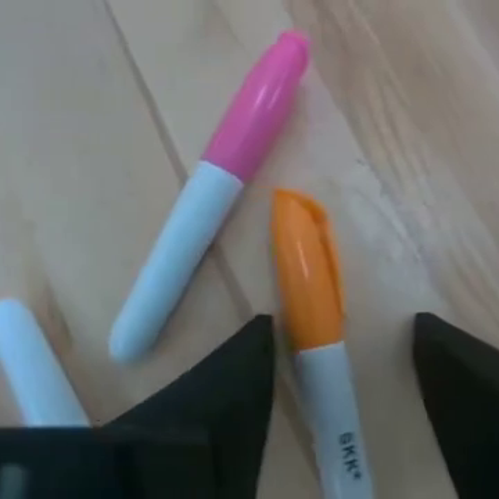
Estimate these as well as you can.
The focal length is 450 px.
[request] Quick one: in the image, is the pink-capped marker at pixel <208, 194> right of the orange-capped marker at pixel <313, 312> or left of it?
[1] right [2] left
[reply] 2
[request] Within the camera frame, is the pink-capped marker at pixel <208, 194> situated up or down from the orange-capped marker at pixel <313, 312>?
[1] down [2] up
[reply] 2
